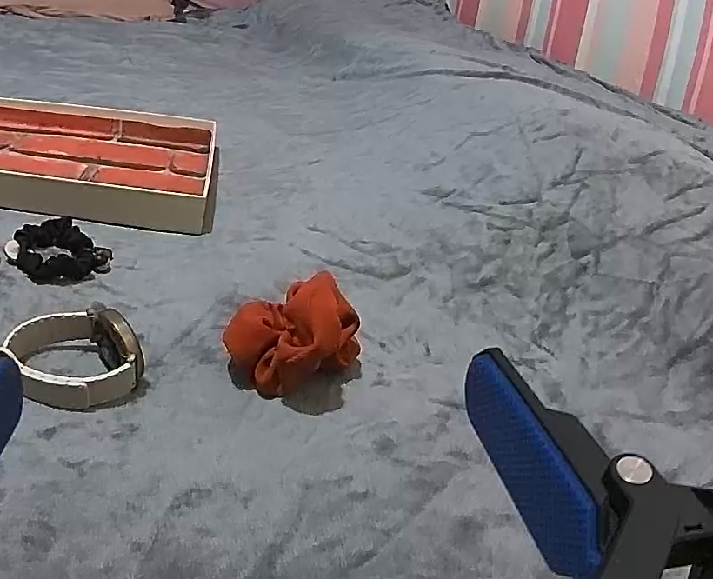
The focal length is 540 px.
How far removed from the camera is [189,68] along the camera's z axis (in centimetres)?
98.5

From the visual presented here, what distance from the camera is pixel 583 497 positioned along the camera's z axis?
78mm

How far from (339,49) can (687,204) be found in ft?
2.737

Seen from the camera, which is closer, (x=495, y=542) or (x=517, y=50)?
(x=495, y=542)

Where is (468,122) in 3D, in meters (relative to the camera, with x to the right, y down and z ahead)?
(0.154, -0.214, 0.681)

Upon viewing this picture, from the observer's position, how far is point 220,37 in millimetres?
1384

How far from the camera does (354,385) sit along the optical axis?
326 millimetres

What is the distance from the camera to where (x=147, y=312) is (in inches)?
13.02

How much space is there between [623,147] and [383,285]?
1.203 ft

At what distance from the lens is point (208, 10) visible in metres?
1.771

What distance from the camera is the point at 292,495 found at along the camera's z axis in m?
0.243

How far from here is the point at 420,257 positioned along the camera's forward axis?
0.470 metres

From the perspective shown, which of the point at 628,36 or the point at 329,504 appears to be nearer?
the point at 329,504

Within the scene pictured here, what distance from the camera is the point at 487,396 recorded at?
117 mm

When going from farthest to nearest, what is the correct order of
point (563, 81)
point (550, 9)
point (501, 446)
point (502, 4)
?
1. point (502, 4)
2. point (550, 9)
3. point (563, 81)
4. point (501, 446)

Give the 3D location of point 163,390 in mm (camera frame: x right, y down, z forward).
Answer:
(-104, 58, 281)

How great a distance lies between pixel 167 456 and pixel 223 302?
0.138 meters

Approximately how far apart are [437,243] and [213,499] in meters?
0.324

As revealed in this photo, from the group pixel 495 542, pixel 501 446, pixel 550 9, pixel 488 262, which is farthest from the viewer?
pixel 550 9

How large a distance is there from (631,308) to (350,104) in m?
0.579

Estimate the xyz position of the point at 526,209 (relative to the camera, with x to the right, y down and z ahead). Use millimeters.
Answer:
(177, -76, 530)

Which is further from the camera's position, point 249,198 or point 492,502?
point 249,198

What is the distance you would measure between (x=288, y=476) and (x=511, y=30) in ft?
5.313
